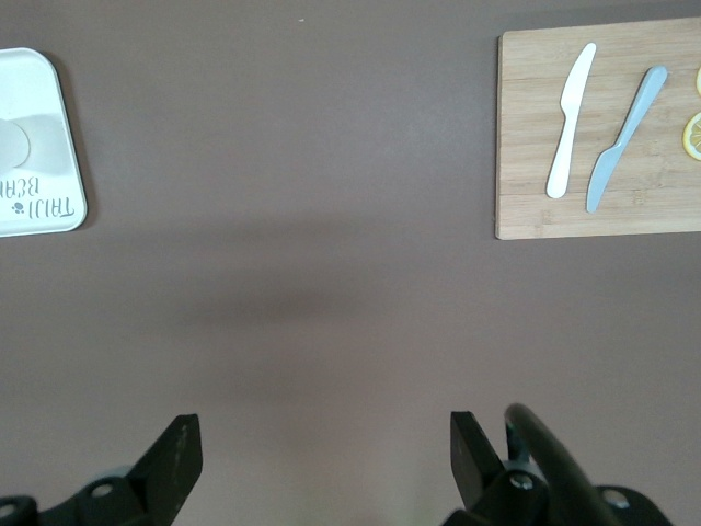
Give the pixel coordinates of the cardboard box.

I can't find the cardboard box in this picture.

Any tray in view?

Yes

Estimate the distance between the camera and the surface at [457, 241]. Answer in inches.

21.2 inches

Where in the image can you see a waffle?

This image doesn't seem to have a waffle in it.

